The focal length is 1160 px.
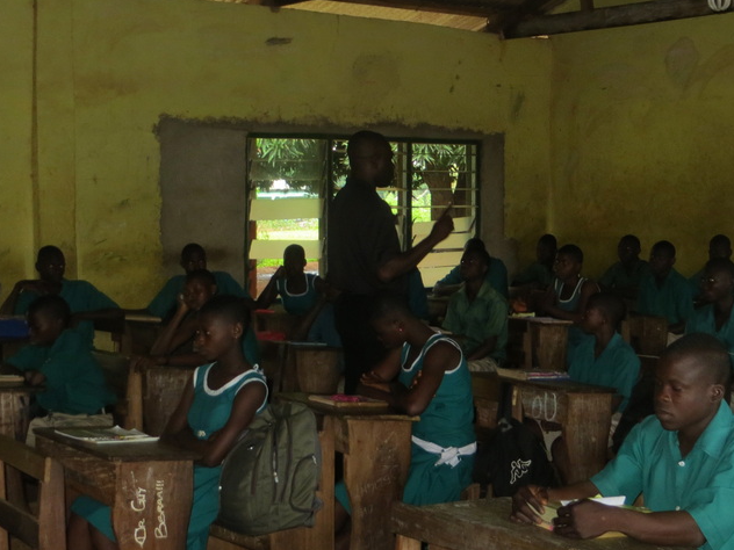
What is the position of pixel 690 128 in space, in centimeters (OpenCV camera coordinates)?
(294, -133, 1027)

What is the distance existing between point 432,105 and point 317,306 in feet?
11.8

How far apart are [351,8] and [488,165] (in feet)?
6.53

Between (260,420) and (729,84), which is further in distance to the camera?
(729,84)

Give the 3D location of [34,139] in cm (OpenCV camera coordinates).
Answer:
(-236, -97, 843)

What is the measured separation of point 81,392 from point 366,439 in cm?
191

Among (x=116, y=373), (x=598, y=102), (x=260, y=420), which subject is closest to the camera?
(x=260, y=420)

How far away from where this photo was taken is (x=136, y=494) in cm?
352

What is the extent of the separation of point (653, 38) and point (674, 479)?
8225mm

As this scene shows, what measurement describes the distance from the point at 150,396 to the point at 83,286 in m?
3.00

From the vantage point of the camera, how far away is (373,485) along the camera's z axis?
4.33m

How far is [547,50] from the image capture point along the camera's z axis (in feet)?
37.3

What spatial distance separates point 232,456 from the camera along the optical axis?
3.99 meters

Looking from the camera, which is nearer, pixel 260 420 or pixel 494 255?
pixel 260 420

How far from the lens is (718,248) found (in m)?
9.13

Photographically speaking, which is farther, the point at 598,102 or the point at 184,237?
the point at 598,102

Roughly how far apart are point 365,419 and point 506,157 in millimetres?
7144

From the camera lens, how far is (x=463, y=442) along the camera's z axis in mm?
4482

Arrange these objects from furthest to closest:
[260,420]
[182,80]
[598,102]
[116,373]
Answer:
[598,102] → [182,80] → [116,373] → [260,420]

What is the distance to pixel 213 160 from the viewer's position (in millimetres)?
9209

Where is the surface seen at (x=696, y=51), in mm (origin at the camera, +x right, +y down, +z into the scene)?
(2970, -2016, 10162)

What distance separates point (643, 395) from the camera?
16.9 feet

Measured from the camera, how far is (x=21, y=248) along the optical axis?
333 inches
